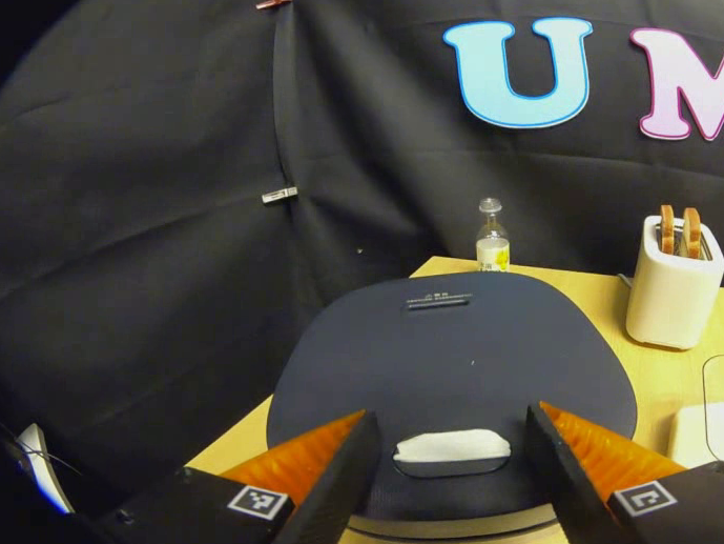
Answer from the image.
Q: Distance of the surface at column 238, row 67 from the lens? Use a full sentence.
A: The distance from the camera to the surface at column 238, row 67 is 0.68 metres.
Q: Distance of the surface at column 289, row 499 from the lens? Use a full sentence.
A: The distance from the camera to the surface at column 289, row 499 is 0.08 metres.
Q: Distance of the surface at column 689, row 346 from the lens? Use a full sentence.
A: The distance from the camera to the surface at column 689, row 346 is 0.30 metres.
